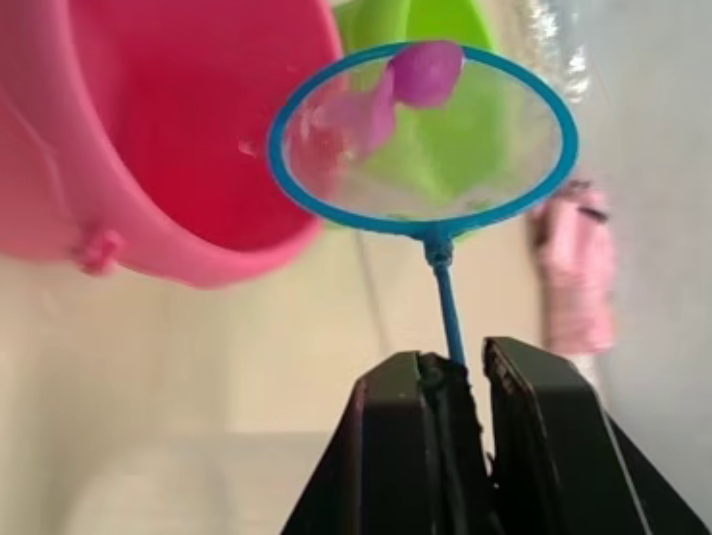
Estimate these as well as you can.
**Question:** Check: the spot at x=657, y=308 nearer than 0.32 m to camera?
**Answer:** no

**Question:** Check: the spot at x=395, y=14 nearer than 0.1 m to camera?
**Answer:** no

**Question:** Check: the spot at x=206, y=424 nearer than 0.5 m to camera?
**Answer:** yes

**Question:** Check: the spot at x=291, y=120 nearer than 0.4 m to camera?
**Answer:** yes

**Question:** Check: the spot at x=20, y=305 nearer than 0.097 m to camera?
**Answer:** no

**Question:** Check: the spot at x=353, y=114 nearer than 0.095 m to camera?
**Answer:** no

